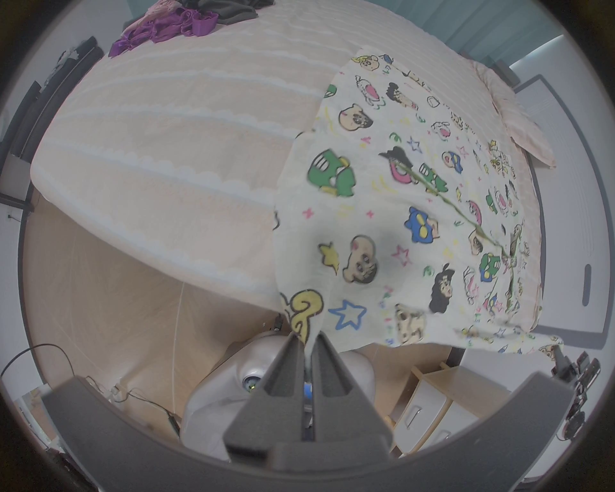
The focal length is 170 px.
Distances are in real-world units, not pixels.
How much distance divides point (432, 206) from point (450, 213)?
0.104 feet

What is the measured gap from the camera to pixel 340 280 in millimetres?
144

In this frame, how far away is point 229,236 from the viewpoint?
136mm

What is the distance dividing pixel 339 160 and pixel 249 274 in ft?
0.434

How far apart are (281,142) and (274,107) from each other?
5.3 cm

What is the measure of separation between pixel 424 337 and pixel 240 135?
300 millimetres

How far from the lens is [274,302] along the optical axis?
143 mm

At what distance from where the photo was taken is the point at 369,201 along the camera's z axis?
153 millimetres

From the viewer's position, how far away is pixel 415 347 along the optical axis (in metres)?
0.670

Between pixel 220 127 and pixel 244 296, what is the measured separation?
173 mm

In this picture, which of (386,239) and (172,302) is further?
(172,302)

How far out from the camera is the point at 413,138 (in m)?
0.180

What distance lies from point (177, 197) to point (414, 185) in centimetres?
24.3

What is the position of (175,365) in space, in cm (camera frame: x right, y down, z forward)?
(-56.5, 51.4, 49.8)

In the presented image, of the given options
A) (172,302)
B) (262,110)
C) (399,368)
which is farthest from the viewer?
(399,368)

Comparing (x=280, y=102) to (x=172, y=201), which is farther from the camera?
(x=280, y=102)

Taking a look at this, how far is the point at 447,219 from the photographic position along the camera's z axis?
0.546ft

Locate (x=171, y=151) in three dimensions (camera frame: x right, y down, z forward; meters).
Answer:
(-0.141, -0.098, 0.129)

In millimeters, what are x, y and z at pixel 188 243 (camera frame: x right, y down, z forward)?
(-106, -2, 130)

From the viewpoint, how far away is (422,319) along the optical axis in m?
0.156

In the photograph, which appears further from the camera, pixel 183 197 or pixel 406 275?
pixel 406 275

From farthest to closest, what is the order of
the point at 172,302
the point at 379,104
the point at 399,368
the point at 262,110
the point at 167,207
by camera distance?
the point at 399,368 → the point at 172,302 → the point at 379,104 → the point at 262,110 → the point at 167,207

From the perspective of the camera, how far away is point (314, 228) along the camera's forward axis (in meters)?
0.137
